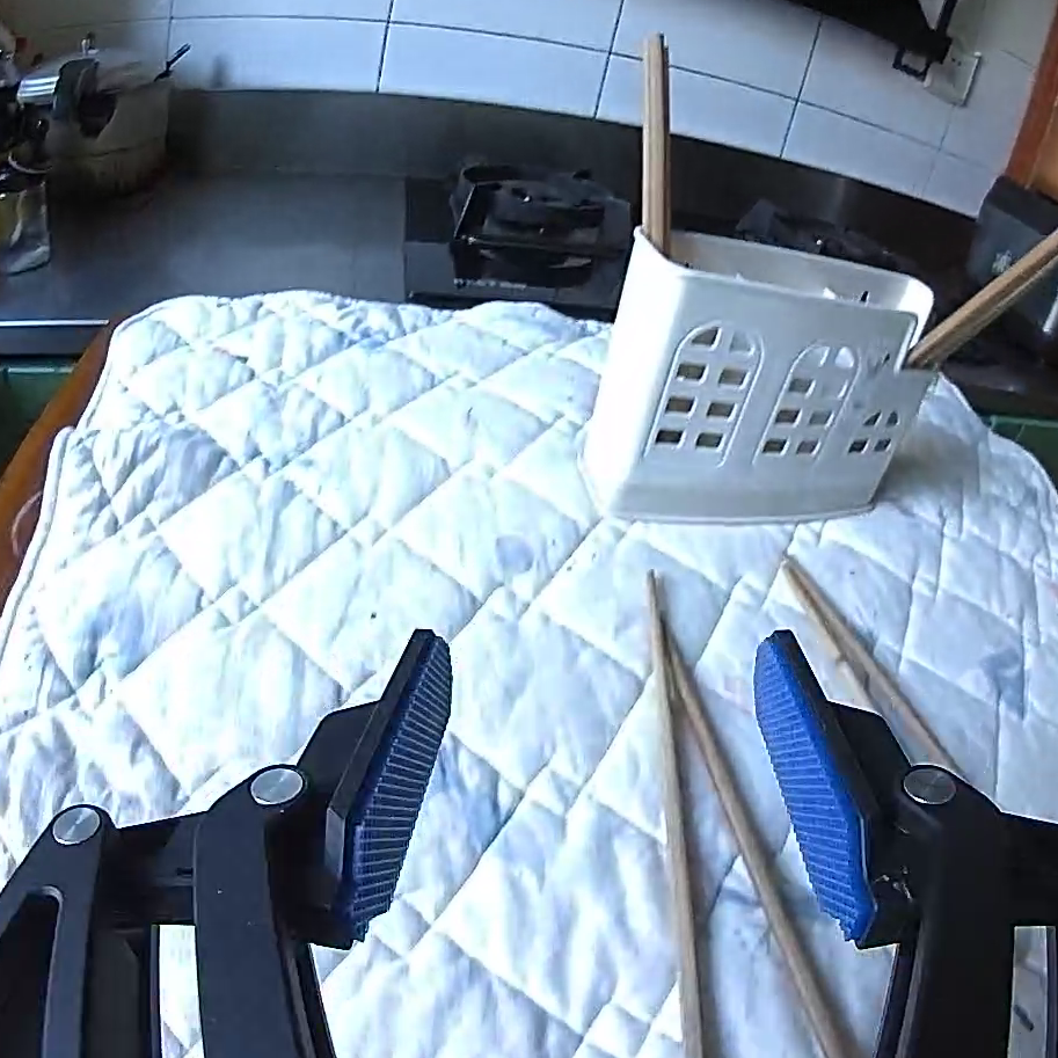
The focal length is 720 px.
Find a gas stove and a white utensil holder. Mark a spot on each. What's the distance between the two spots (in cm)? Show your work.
Gas stove: pixel (519, 213), depth ≈ 76.0 cm
White utensil holder: pixel (751, 388), depth ≈ 35.4 cm
Gap across the image ≈ 29.4 cm
Depth gap = 76.0 - 35.4 = 40.6 cm
Distance = √(gap across the image² + depth gap²) = √(29.4² + 40.6²) = 50.1 cm
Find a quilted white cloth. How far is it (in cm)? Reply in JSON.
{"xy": [318, 480], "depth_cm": 35.7}
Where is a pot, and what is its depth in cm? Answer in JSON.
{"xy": [101, 109], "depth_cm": 58.7}
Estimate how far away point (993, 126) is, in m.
1.138
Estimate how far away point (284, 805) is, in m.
0.069
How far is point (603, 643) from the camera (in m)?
0.311
